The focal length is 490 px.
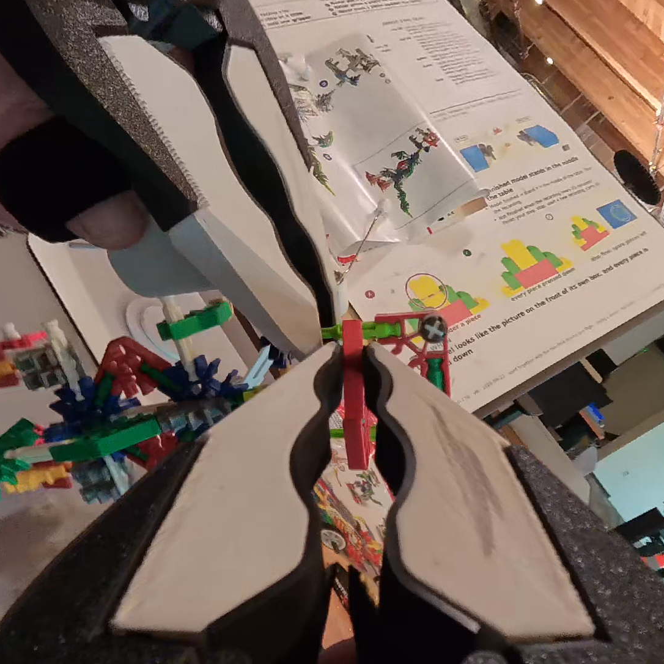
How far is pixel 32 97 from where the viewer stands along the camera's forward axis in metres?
0.136

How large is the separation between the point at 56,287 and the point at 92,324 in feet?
0.121

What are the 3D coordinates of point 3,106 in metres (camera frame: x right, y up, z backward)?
(-0.081, 0.053, -0.137)

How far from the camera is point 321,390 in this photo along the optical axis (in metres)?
0.115

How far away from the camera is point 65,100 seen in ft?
0.399

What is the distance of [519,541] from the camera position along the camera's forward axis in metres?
0.070

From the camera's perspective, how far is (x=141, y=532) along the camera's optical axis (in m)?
0.074

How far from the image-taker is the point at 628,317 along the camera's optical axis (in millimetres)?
352

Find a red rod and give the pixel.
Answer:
(353, 397)

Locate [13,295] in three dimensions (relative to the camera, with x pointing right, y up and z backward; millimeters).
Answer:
(-218, 19, -362)

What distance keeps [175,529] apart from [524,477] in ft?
0.195

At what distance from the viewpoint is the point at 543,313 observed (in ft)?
1.126

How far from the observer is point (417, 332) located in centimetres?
16.3
